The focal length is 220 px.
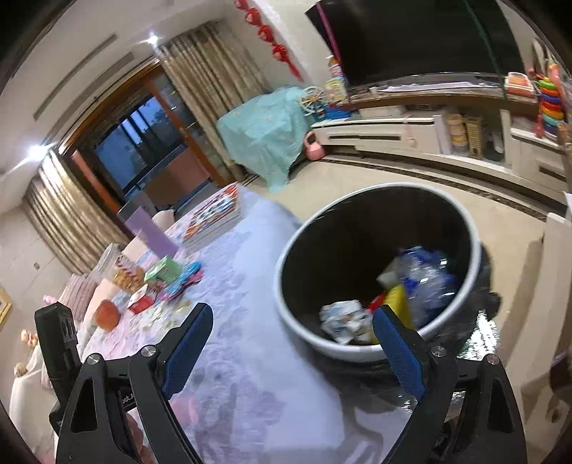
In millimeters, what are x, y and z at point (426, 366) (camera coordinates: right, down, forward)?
(50, 45, 60)

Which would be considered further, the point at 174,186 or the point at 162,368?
the point at 174,186

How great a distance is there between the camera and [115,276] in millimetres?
473

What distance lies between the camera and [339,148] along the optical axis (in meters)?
1.694

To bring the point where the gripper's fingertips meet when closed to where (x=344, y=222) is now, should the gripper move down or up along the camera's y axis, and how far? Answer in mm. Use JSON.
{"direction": "up", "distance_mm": 65}

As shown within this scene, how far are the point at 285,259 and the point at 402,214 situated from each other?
0.154 metres

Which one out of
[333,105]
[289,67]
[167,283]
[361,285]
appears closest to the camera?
[361,285]

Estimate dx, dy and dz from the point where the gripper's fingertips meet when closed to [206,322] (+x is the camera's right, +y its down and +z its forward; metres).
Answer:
(-0.045, 0.004, -0.026)

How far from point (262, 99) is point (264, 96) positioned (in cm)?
11.0

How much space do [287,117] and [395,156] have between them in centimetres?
99.5

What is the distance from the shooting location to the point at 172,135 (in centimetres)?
319.1

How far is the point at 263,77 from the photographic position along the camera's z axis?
221.7cm

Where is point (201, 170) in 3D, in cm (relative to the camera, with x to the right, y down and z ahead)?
(-160.9, -135.7, 359.6)

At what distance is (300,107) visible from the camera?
164.8 centimetres

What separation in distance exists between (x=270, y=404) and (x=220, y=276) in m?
0.222

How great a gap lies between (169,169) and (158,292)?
12.439 feet

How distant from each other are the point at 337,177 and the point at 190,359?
1.549 meters

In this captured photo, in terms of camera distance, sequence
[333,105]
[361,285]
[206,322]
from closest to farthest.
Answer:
1. [206,322]
2. [361,285]
3. [333,105]

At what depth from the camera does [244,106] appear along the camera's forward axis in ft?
6.848

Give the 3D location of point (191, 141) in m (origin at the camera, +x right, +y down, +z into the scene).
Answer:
(-1.249, -1.307, 2.346)

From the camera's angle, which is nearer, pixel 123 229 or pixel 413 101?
pixel 413 101

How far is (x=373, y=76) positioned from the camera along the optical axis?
1000 mm

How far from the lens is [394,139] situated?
1067mm

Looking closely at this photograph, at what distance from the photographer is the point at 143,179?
128.23 inches

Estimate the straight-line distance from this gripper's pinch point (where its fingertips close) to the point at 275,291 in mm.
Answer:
81

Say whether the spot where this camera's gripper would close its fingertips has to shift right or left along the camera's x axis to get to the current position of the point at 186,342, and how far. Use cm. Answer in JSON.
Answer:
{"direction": "left", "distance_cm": 4.5}

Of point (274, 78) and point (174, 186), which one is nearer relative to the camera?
point (274, 78)
